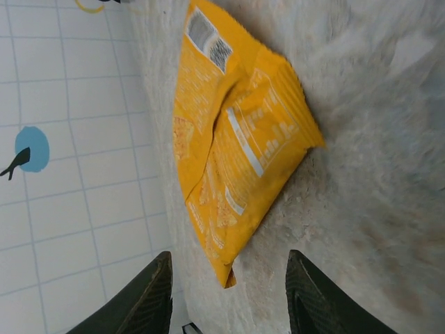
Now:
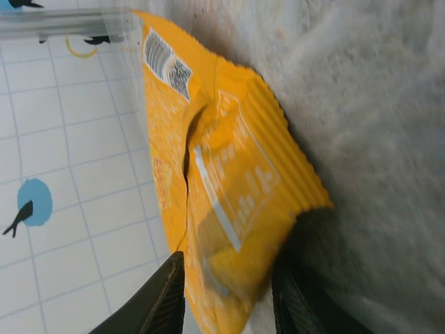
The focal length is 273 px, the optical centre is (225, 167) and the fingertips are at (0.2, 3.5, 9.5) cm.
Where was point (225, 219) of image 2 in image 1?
[253, 156]
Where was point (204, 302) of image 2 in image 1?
[218, 224]
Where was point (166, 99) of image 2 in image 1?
[201, 68]
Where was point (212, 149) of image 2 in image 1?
[243, 110]
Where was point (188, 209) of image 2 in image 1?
[210, 157]
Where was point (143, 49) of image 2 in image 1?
[186, 24]
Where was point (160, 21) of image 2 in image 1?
[209, 4]
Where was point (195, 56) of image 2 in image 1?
[238, 40]
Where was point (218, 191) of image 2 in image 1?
[249, 138]
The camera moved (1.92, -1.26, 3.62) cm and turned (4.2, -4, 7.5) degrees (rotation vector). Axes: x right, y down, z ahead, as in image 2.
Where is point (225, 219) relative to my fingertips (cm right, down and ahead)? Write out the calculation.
In image 1: (253, 156)
Lens distortion: small
Without the rotation = (253, 156) rotated by (-4.2, 4, -7.5) degrees = (272, 171)
Parallax in y = 171 − 219 = -48 px
Pixels from centre = 171 − 167 = 4 px
Depth = (focal length × move down − pixels from centre × move ahead) / parallax = (273 × (-1.26) − 4 × 3.62) / (-48) = (-343.98 − 14.48) / (-48) = -358.46 / (-48) = 7.5 cm
Right of the camera = (x − centre x) × depth / focal length = (225 − 225) × 7.5 / 273 = 0.0 cm
Down from the camera = (y − centre y) × depth / focal length = (219 − 167) × 7.5 / 273 = 1.4 cm
From the fingertips = (right, down, depth) − fingertips = (0.0, 1.4, 7.5) − (0.2, 3.5, 9.5) = (-0.2, -2.1, -2.0) cm
Between the fingers? no
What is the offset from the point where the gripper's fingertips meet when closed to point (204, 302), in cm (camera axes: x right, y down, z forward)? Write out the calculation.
In image 1: (218, 224)
Lens distortion: small
Without the rotation = (218, 224) rotated by (-4.2, 4, -7.5) degrees = (246, 244)
Parallax in y = 244 − 302 = -58 px
Pixels from centre = 244 − 167 = 77 px
Depth = (focal length × move down − pixels from centre × move ahead) / parallax = (273 × (-1.26) − 77 × 3.62) / (-58) = (-343.98 − 278.74) / (-58) = -622.72 / (-58) = 10.7 cm
Right of the camera = (x − centre x) × depth / focal length = (204 − 225) × 10.7 / 273 = -0.8 cm
Down from the camera = (y − centre y) × depth / focal length = (302 − 167) × 10.7 / 273 = 5.3 cm
From the fingertips = (right, down, depth) − fingertips = (-0.8, 5.3, 10.7) − (0.2, 3.5, 9.5) = (-1.0, 1.8, 1.2) cm
Between the fingers? no
